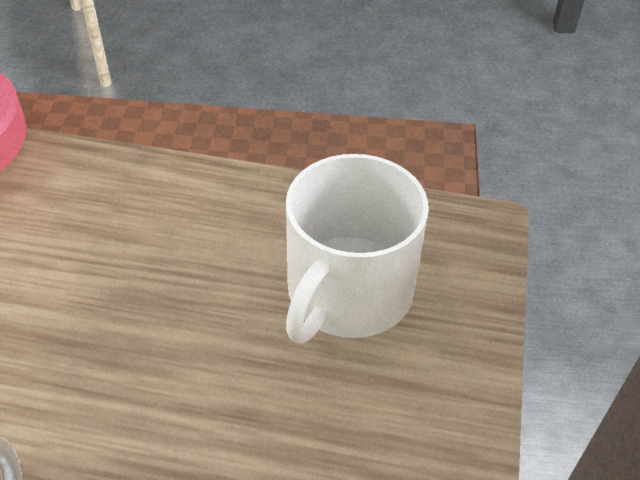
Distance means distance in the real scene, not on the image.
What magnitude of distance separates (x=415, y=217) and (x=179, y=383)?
0.179m

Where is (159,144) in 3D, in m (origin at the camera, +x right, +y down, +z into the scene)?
(-0.127, -0.076, 0.632)

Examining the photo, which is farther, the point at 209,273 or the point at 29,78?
the point at 29,78

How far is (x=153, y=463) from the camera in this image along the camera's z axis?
452 millimetres

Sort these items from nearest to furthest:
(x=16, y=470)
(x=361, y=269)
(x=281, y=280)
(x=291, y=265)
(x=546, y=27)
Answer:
(x=16, y=470), (x=361, y=269), (x=291, y=265), (x=281, y=280), (x=546, y=27)

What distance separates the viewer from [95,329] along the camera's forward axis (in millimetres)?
512

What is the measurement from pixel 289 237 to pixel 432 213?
0.475 ft

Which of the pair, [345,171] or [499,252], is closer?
[345,171]

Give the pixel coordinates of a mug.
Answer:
(352, 222)

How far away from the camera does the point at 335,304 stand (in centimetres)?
48.7

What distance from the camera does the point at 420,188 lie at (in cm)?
48.7

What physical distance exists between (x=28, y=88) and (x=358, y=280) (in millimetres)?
1845

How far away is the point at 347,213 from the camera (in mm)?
543

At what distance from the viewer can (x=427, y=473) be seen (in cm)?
45.1

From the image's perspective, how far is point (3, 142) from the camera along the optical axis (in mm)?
592

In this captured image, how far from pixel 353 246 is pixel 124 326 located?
0.537ft

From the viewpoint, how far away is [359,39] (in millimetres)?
2250

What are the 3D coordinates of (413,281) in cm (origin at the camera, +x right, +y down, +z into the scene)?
(5.9, 2.6, 50.3)
